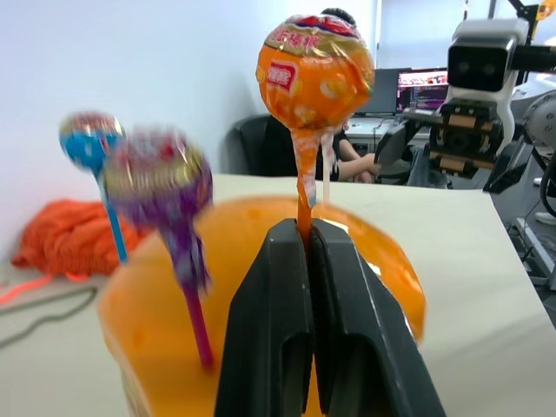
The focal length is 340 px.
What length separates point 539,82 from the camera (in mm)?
306

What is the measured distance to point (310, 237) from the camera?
3.49 inches

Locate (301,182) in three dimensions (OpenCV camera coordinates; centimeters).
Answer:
(0.7, -0.7, 9.5)

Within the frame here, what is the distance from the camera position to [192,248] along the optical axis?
0.090 m

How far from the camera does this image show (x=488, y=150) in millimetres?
270

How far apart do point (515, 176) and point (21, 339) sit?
0.531m

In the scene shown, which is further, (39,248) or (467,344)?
(39,248)

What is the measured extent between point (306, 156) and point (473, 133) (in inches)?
9.24

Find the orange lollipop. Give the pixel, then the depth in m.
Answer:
(314, 72), 0.088 m

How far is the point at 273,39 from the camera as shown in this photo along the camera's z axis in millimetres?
95

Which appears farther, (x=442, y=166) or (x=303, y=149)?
(x=442, y=166)

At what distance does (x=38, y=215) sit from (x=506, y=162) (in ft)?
2.178

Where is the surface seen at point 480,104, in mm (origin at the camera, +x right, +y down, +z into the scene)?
(158, -82, 265)

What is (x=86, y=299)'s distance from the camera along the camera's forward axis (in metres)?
0.468

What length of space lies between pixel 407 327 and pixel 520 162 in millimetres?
265

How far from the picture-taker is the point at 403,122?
0.299 m

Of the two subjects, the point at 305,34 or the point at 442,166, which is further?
the point at 442,166

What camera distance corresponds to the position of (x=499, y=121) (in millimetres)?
260
